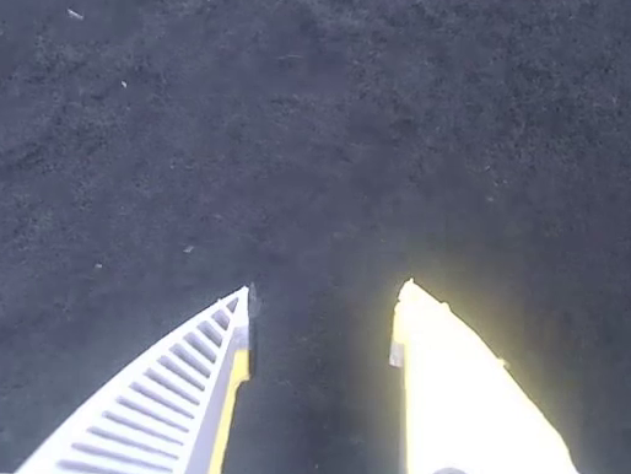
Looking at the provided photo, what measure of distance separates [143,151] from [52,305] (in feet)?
0.165

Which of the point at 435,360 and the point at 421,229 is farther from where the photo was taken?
the point at 421,229

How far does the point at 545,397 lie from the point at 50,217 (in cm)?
16.4

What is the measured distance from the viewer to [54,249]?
0.517ft

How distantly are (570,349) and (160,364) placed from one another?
144 mm

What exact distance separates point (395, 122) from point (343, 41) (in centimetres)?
3.2

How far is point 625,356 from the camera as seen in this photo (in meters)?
0.193

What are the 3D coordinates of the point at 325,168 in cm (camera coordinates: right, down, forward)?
(0.3, -2.2, 17.9)

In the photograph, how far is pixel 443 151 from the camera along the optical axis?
186mm

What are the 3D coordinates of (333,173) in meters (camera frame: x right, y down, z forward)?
(0.006, -0.020, 0.179)

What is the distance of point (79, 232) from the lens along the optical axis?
0.159 metres

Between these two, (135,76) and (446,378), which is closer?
(446,378)

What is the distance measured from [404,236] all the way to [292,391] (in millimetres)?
60

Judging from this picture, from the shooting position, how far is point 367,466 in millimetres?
174

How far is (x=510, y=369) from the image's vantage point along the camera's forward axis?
0.185 meters

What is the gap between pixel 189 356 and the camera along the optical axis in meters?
0.105

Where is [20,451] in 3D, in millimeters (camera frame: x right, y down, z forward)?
(-80, 58, 153)

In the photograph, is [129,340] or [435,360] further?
[129,340]

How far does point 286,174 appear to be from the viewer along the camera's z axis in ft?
0.579

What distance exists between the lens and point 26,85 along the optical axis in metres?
0.160

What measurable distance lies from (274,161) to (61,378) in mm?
87
